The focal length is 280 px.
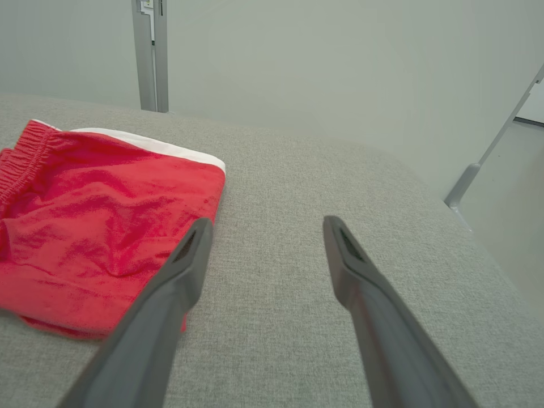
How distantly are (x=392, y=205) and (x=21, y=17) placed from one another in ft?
2.879

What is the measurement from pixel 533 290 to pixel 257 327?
1.106 metres

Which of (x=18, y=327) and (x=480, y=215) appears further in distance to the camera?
(x=480, y=215)

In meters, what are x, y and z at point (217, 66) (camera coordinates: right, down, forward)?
(-0.137, -0.346, 0.690)

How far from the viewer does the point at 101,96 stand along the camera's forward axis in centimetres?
70.3

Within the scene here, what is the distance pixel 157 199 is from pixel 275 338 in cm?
12.7

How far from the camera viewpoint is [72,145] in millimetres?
212

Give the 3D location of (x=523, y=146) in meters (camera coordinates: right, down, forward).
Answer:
(1.961, -0.449, 2.212)

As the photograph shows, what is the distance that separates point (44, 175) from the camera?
19.7cm

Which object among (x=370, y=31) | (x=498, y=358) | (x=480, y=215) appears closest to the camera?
(x=498, y=358)

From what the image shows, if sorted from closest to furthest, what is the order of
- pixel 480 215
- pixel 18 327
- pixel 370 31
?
pixel 18 327 < pixel 370 31 < pixel 480 215

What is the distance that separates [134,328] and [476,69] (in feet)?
3.107

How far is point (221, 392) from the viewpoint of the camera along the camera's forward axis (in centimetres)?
15.5

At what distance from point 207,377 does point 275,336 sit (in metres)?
0.048

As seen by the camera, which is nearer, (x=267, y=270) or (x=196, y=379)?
(x=196, y=379)

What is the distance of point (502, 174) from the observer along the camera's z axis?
1653 mm

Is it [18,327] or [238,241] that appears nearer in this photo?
[18,327]

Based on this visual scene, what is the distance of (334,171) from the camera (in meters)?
0.376

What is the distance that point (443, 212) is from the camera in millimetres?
362

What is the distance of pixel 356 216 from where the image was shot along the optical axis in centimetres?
30.5

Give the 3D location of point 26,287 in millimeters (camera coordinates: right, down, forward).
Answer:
(-135, 46, 143)

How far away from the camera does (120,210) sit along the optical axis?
0.189m

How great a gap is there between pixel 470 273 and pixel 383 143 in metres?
0.632
